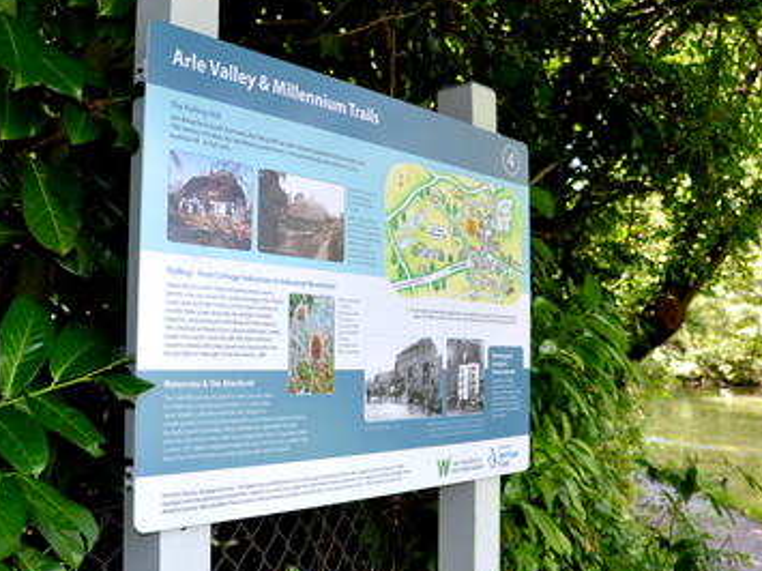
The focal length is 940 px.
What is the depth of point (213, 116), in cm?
131.5
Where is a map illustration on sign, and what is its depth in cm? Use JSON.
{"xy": [451, 237], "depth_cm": 168.7}
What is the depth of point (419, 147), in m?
1.643
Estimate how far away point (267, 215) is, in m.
1.369
